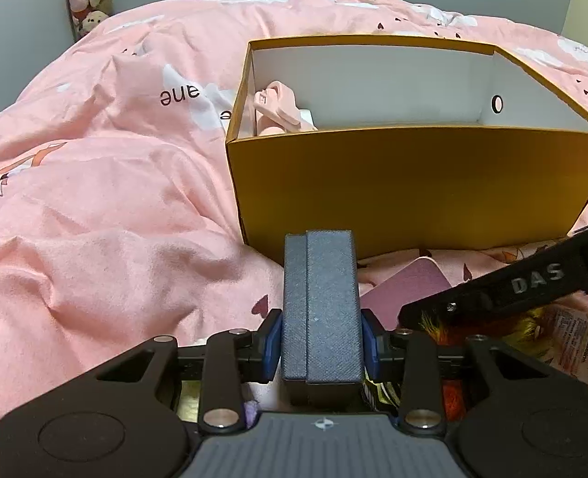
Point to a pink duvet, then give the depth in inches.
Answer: column 92, row 214, 8.1 inches
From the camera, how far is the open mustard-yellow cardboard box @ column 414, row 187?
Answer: 8.1 inches
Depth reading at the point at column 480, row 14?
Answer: 64.6 inches
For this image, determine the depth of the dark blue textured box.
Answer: 5.1 inches
